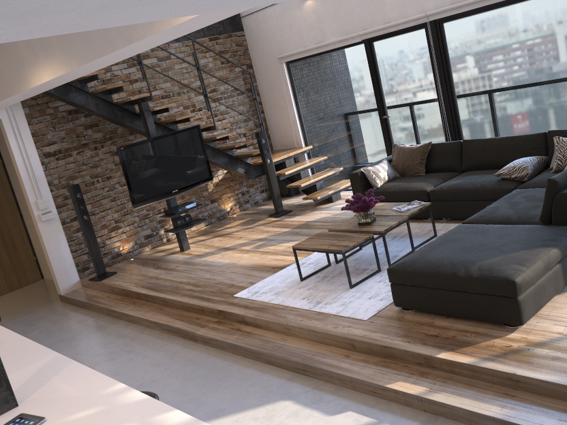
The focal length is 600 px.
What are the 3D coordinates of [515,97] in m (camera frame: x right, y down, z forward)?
(2.57, -1.28, 6.72)

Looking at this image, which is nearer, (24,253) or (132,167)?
(132,167)

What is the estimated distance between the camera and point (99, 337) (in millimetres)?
6051

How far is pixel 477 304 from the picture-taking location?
391 centimetres

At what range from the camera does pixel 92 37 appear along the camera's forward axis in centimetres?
373

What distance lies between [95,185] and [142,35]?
487cm

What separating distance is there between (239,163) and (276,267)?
9.68ft

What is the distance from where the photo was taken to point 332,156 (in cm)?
903

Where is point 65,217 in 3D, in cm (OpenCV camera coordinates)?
(-275, 6, 759)

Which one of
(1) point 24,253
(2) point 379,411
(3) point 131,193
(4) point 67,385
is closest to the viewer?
(4) point 67,385

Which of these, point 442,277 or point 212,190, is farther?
point 212,190

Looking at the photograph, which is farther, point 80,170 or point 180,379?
point 80,170

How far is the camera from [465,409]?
3.28m

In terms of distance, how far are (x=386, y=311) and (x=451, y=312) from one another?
56 centimetres

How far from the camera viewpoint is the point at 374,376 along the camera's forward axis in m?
3.83

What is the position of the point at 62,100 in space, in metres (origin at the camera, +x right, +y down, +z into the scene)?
(-2.61, -1.32, 7.13)

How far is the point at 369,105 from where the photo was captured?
8221mm

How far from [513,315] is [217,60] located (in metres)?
6.57

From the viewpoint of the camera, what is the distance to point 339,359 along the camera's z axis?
164 inches

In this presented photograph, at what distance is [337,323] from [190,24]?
2424 mm

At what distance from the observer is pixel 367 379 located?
3.83 metres

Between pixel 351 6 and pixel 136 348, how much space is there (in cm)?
505

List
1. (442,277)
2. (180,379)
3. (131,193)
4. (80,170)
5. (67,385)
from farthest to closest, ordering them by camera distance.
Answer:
1. (80,170)
2. (131,193)
3. (180,379)
4. (442,277)
5. (67,385)
